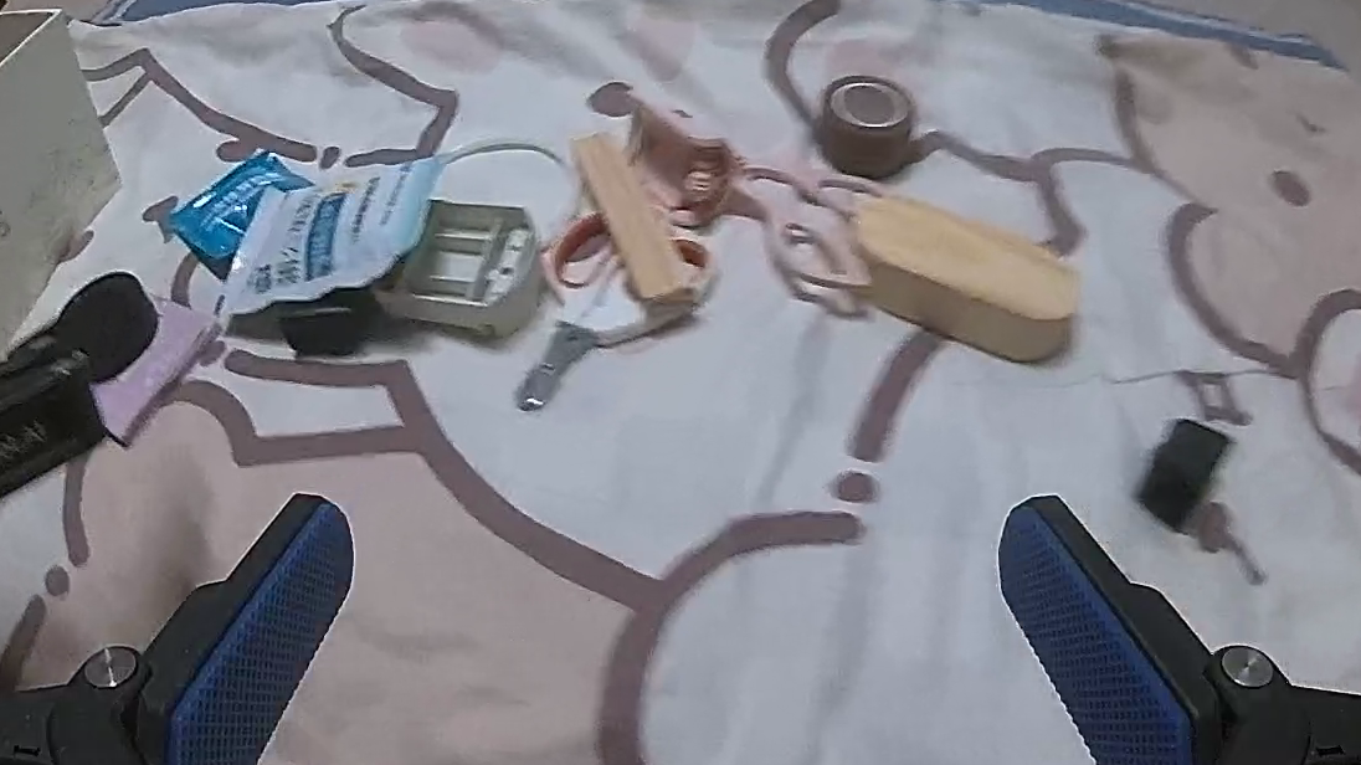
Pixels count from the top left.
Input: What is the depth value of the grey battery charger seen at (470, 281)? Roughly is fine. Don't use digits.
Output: twenty-seven centimetres
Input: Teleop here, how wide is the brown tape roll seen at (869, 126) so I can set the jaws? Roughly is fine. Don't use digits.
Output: four centimetres
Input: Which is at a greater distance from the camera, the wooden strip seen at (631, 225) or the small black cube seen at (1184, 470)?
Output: the wooden strip
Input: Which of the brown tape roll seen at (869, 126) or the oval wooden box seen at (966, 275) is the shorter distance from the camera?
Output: the oval wooden box
